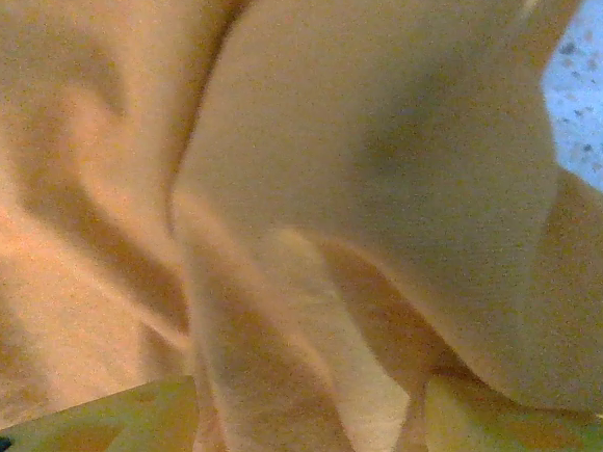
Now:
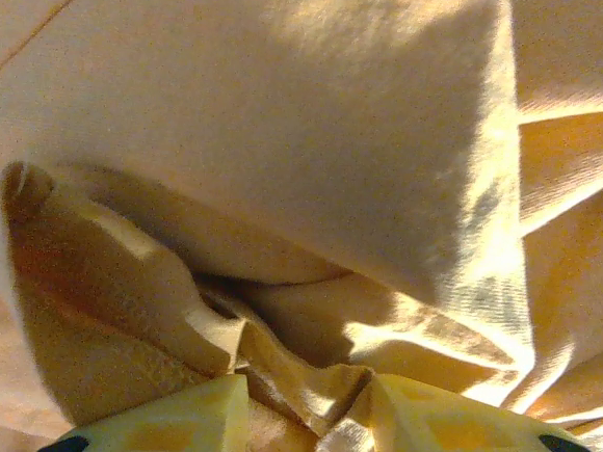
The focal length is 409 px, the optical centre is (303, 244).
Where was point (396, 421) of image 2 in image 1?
on the gripper
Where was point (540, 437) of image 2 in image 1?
on the gripper
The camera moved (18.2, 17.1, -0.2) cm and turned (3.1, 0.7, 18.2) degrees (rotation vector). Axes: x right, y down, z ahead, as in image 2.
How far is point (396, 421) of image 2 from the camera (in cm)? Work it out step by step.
In image 1: it moves with the camera, so can't triangulate
Depth by eye ≈ 7.0 cm
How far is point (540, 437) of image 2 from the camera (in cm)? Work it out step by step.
In image 1: it moves with the camera, so can't triangulate
Depth by eye ≈ 6.2 cm
